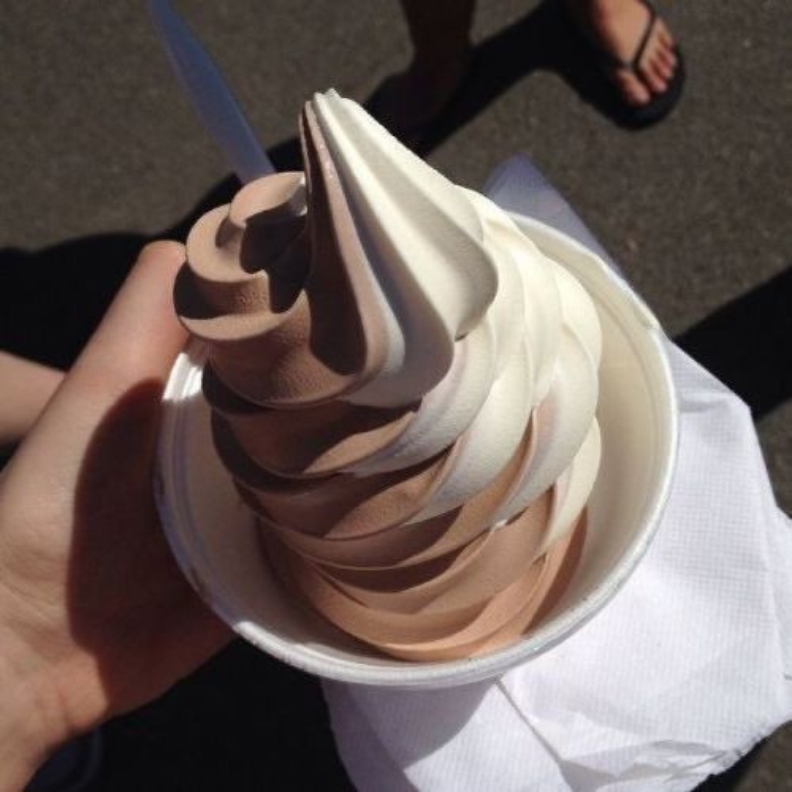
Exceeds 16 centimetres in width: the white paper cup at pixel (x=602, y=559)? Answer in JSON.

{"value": false}

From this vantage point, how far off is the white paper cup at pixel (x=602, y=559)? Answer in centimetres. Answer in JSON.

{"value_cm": 30.3}

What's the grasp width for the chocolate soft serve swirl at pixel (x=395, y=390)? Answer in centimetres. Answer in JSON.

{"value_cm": 7.1}

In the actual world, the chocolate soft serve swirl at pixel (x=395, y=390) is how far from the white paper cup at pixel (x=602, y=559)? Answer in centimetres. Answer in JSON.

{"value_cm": 6.3}

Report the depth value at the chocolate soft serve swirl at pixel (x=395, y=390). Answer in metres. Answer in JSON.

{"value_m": 0.267}

